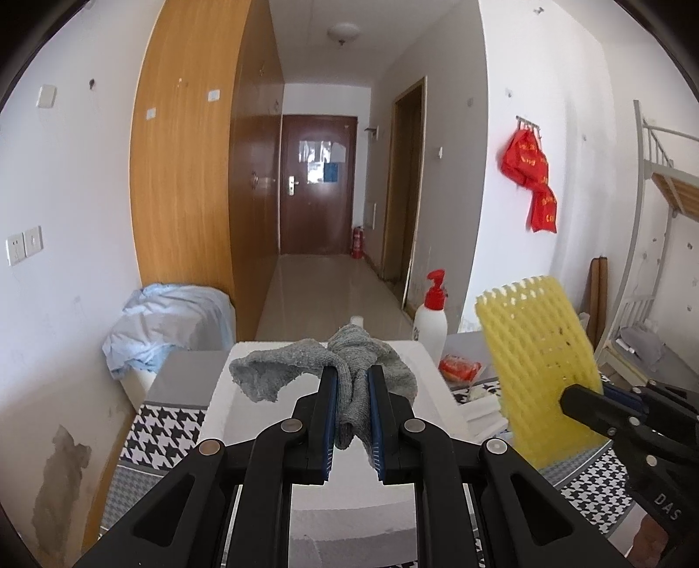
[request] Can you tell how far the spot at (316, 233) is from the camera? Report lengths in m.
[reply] 3.723 m
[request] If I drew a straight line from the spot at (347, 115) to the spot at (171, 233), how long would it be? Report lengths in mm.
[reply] 3091 mm
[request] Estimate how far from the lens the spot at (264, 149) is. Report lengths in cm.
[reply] 200.0 cm
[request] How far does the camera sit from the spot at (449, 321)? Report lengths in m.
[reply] 1.638 m
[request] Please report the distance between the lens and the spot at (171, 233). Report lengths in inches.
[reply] 43.9 in
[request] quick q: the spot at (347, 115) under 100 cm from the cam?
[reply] nope
